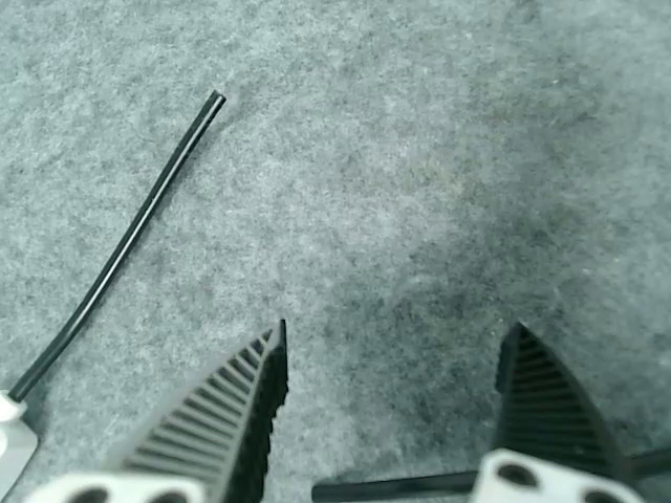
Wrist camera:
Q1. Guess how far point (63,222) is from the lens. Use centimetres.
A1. approximately 19.7 centimetres

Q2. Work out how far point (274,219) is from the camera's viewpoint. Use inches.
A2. approximately 7.0 inches

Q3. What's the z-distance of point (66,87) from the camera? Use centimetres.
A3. approximately 20.8 centimetres

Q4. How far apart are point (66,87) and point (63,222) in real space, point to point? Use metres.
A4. approximately 0.062 metres

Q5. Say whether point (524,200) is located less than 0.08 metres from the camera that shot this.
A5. no

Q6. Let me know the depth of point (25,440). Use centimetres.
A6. approximately 17.2 centimetres

